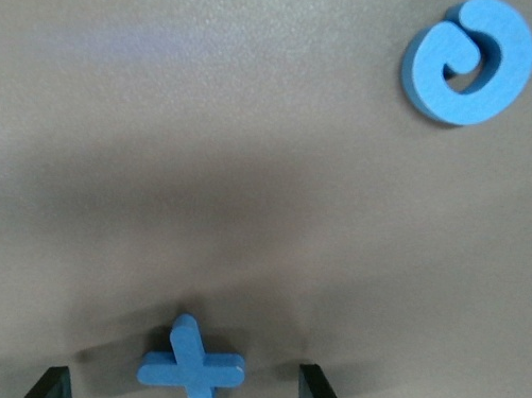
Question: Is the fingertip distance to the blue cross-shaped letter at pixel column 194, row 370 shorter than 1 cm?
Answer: no

